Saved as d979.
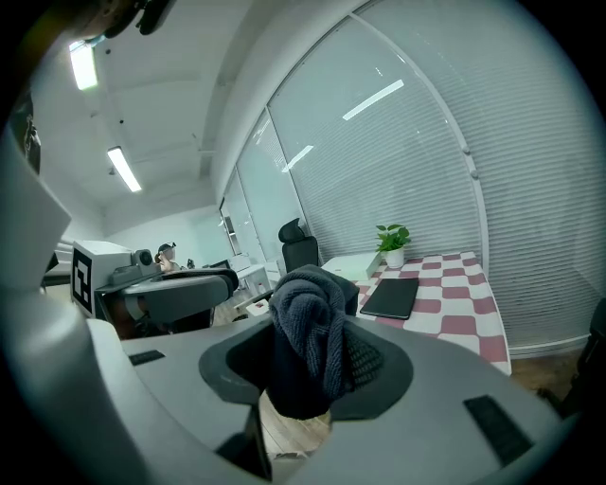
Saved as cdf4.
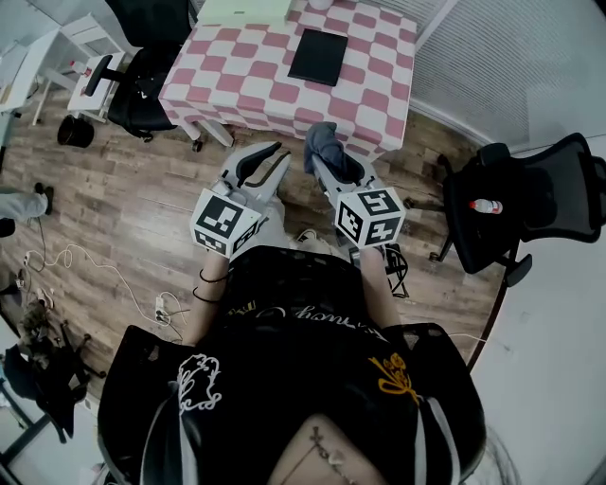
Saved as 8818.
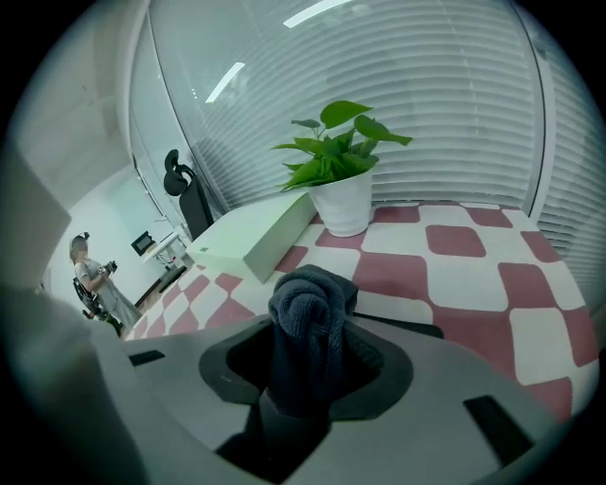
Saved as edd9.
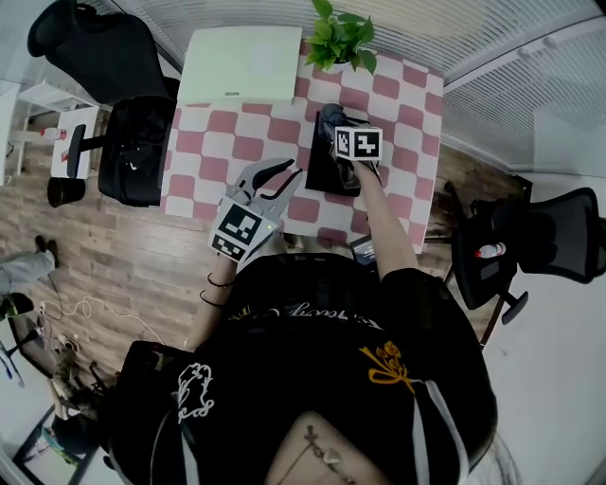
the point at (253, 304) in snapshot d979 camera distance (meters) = 1.5
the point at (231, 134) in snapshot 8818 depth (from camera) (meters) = 0.4
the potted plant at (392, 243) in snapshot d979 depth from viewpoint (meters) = 0.6
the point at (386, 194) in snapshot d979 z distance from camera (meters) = 0.7
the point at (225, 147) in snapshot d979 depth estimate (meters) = 2.0
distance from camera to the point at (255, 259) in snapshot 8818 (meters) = 0.2
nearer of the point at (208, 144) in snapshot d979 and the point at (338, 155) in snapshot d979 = point at (338, 155) in snapshot d979
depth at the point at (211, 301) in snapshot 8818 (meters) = 0.2
